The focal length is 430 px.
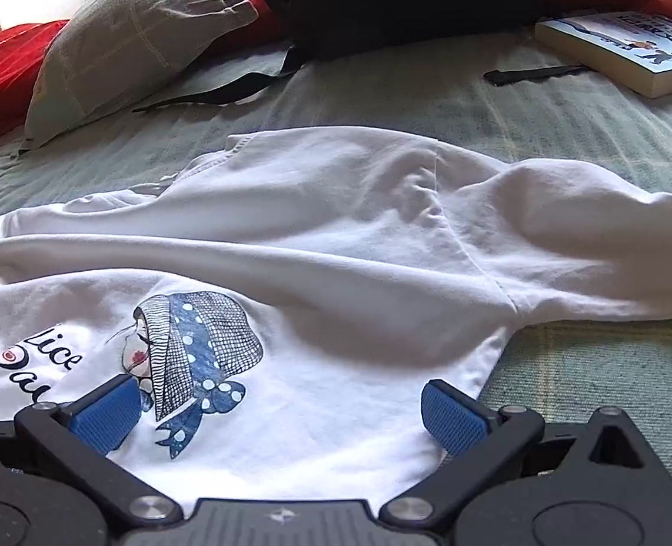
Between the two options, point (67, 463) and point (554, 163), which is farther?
point (554, 163)

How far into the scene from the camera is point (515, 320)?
183 mm

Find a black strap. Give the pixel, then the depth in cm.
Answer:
(533, 74), 37.5 cm

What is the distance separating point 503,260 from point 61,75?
0.68m

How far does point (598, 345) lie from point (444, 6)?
1.339 feet

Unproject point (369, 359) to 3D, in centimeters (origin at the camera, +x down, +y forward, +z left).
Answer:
(3.8, 19.0, -1.5)

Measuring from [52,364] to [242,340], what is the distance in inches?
3.93

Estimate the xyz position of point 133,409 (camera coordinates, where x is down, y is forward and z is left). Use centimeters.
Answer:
(4.1, 11.6, 5.9)

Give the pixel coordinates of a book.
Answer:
(639, 46)

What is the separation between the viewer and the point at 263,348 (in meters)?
0.20

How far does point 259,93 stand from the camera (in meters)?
0.46

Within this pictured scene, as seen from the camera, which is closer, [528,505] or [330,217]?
[528,505]

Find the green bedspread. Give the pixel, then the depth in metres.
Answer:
(621, 393), 0.157 metres

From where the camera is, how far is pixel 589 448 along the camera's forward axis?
0.231 feet

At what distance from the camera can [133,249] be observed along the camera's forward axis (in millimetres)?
238

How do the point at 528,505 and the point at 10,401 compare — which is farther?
the point at 10,401

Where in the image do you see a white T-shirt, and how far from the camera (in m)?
[356,240], 0.240 m

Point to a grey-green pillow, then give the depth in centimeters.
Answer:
(145, 23), 50.4 centimeters

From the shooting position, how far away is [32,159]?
1.753ft

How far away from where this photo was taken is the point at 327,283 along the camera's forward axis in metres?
0.21

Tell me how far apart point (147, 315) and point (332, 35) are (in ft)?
1.32

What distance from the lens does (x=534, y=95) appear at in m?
0.34
